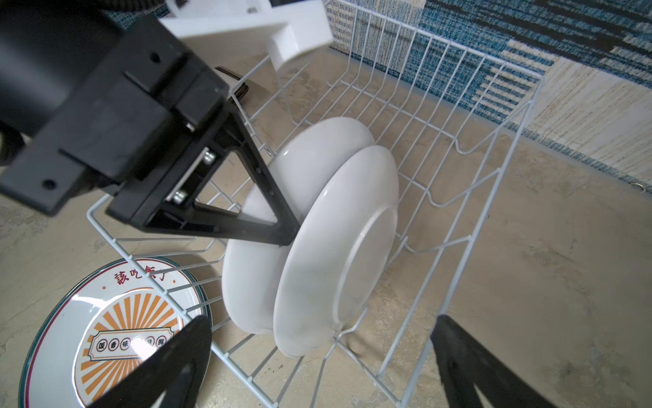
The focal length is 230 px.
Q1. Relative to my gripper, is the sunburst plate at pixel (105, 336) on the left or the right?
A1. Should be left.

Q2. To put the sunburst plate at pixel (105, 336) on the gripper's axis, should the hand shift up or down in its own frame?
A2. Move the gripper down.

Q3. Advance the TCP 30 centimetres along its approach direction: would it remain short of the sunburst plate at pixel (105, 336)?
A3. no

